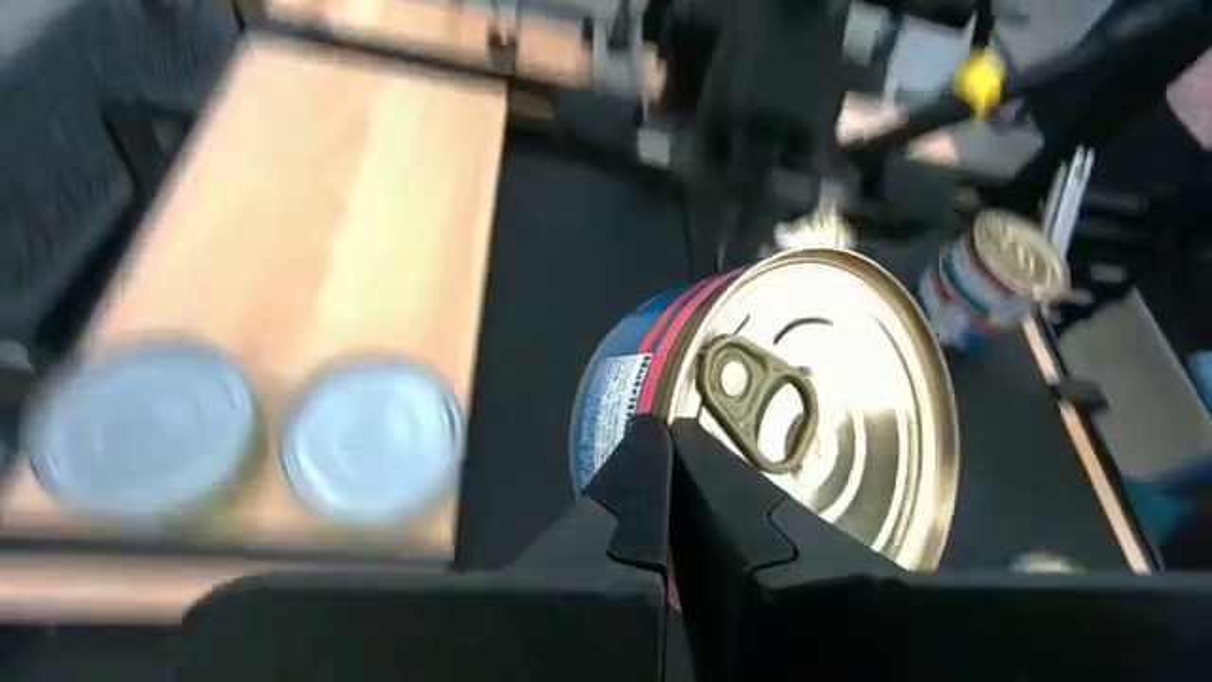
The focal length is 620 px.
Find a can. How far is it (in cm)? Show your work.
Position in the image: (998, 271)
Endpoints: (961, 237), (1017, 323)
Span in the image = sqrt((1017 - 961)^2 + (323 - 237)^2) = 103 px
Real span: about 8.2 cm
Depth = focal length * real span / span in the image = 620 * 8.2 / 103 = 49.4 cm
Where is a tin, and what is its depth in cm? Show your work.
Position in the image: (372, 436)
Endpoints: (281, 441), (463, 441)
Span in the image = 463 - 281 = 182 px
Real span: about 8.3 cm
Depth = focal length * real span / span in the image = 620 * 8.3 / 182 = 28.3 cm
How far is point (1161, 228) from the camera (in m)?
0.697
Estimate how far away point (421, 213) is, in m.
0.416
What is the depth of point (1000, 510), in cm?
45.9
